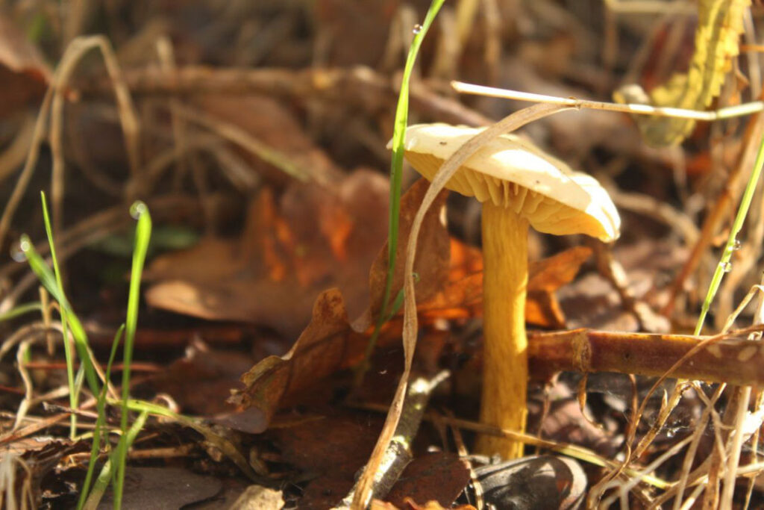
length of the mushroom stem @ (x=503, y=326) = 5 cm
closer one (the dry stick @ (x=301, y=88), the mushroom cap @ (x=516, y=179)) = The mushroom cap
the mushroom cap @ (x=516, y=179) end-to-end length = 4 cm
